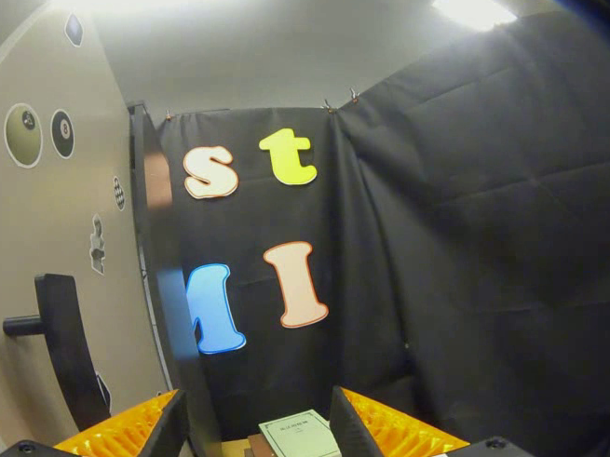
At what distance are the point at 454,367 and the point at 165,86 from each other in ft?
5.961

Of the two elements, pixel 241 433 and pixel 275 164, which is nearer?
pixel 241 433

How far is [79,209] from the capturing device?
0.194m

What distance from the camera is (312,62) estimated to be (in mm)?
1399

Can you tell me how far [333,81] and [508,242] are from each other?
1203 millimetres

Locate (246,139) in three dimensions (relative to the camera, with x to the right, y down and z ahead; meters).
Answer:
(-0.204, -0.382, 1.040)

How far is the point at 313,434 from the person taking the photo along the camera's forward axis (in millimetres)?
529

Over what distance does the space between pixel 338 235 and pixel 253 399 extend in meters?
0.672

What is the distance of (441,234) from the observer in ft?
2.663

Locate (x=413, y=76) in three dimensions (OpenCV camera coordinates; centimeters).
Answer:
(38.5, -59.3, 84.2)

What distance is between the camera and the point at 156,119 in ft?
3.307

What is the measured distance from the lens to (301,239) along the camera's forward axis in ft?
3.166

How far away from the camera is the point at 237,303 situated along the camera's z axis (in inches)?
32.85

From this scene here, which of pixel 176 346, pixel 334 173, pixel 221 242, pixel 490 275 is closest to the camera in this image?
pixel 176 346

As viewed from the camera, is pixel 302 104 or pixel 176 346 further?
pixel 302 104

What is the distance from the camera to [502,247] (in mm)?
661

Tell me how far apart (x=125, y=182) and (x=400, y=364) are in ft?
3.181
